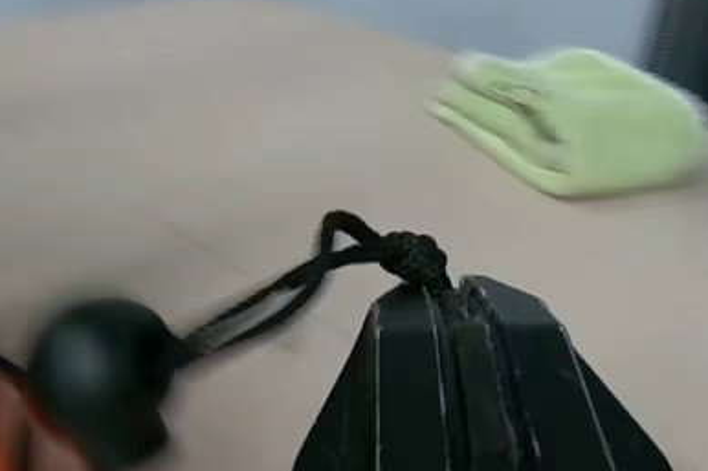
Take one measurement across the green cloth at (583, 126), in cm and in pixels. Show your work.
Actual size ≈ 16.4 cm
Opposite edges: (455, 67), (688, 176)
Apparent size = √((688 − 455)² + (176 − 67)²) = 257 px
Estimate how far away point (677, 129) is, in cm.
42.0
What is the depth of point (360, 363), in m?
0.074
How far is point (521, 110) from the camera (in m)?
0.432
